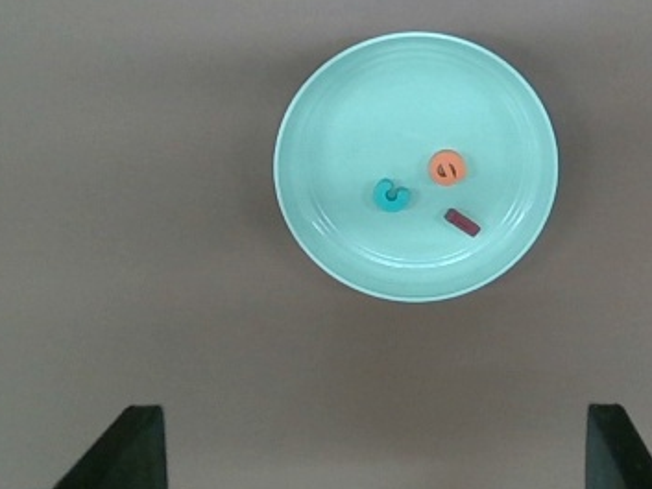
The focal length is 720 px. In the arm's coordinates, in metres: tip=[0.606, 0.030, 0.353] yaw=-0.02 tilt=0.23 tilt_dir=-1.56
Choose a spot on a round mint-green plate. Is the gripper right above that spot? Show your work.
Round mint-green plate: pixel (394, 100)
Where the gripper would land: (402, 82)
Gap right in the image ~ -0.007 m
Gap up in the image ~ -0.012 m
Image right, in the arm's axes = (cos(yaw), sin(yaw)) = (cos(-0.02), sin(-0.02)) = (1.000, -0.020)
Image up, in the arm's axes = (-sin(yaw), cos(yaw)) = (0.020, 1.000)
Move = gap right * image right + gap up * image up = -0.007 * (1.000, -0.020) + (-0.012) * (0.020, 1.000) = (-0.007, -0.012) m
Goal = tip + move = (0.606, 0.030) + (-0.007, -0.012) = (0.599, 0.018) m
Length of the move = sqrt((-0.007)**2 + (-0.012)**2) = 0.014 m
Lined up (within 0.02 m)? 0.014 < 0.02, so yes
